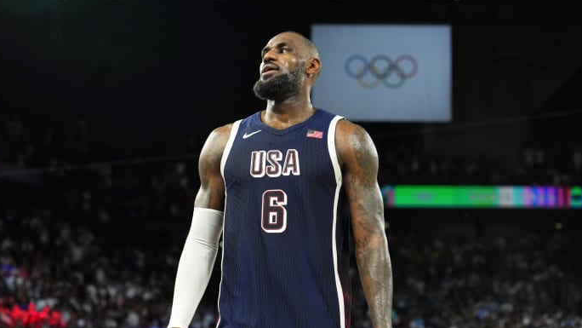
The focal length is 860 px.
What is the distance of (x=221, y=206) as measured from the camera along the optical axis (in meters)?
3.84

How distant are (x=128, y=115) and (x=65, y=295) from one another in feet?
35.9

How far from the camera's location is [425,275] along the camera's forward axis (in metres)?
26.2

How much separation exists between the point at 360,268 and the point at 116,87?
2562 centimetres

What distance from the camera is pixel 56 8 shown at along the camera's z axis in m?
25.9

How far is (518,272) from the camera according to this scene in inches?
1032

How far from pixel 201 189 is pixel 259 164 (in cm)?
34

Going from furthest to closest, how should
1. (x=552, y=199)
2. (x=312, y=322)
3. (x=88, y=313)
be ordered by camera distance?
(x=552, y=199), (x=88, y=313), (x=312, y=322)

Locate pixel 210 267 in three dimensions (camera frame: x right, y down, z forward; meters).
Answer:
(-0.36, 0.46, 3.81)

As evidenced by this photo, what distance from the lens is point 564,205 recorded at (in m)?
27.5

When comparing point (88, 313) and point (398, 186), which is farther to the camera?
point (398, 186)

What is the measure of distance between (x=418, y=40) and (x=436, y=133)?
3666 millimetres

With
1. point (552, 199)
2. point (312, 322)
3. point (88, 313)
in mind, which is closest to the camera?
point (312, 322)

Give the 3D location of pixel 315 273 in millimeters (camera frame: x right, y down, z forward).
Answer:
(101, 452, 3548)

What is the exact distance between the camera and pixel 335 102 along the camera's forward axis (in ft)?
96.4

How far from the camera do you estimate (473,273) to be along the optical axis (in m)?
26.3

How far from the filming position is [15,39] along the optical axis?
80.5 ft

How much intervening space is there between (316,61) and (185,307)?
1.24 metres

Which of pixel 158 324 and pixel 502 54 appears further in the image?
pixel 502 54

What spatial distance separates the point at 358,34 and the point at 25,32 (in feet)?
35.9

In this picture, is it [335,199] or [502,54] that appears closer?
[335,199]

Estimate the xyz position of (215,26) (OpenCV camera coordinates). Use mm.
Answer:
(-2681, -4878, 30467)

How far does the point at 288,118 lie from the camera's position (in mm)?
3813
